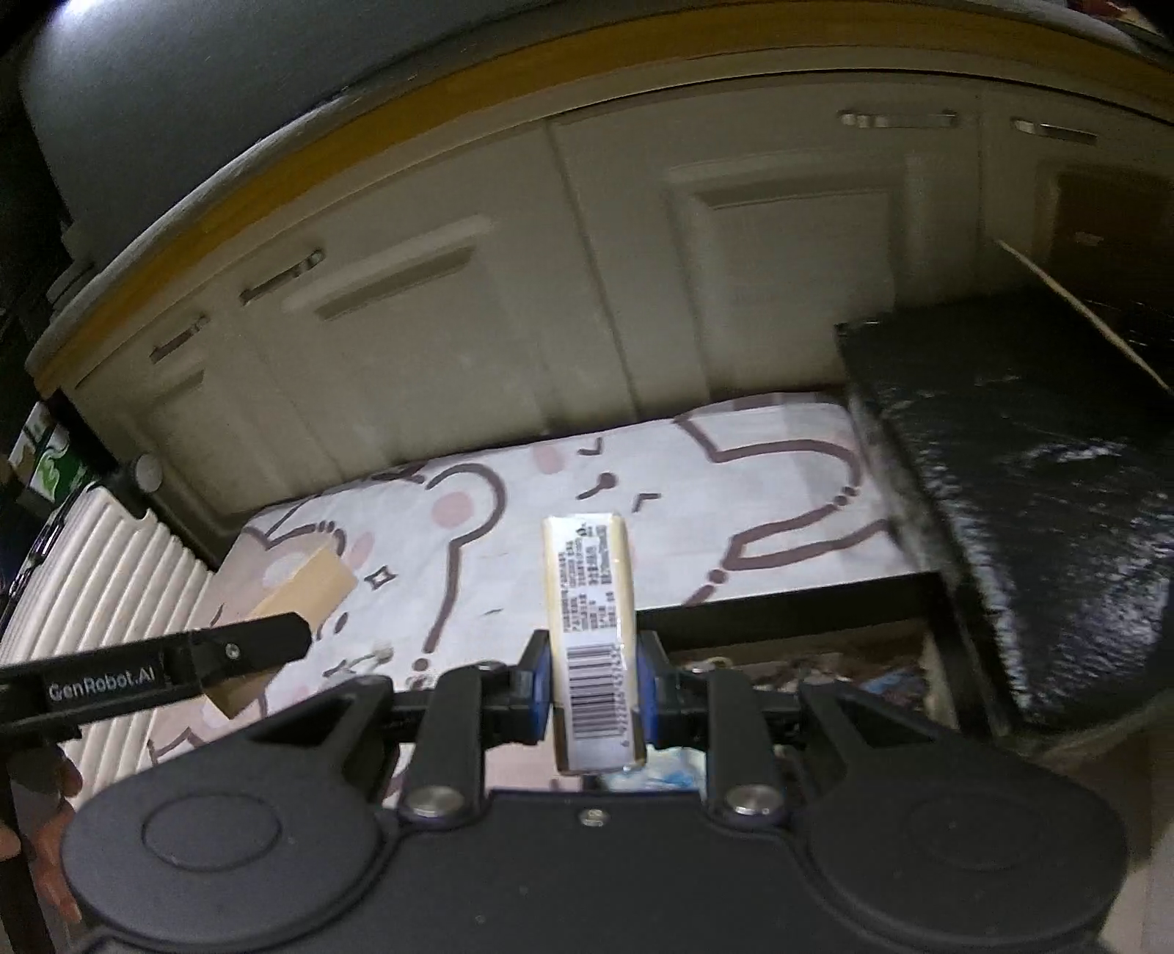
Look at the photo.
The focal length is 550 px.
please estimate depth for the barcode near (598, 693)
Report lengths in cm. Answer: About 11.4 cm.
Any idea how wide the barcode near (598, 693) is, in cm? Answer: It measures about 1.1 cm.
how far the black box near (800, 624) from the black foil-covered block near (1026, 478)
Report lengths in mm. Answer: approx 169 mm
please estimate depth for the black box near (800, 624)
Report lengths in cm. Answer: The depth is 29.3 cm.
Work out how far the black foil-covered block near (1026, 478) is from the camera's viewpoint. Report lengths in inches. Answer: 10.0 in or so.
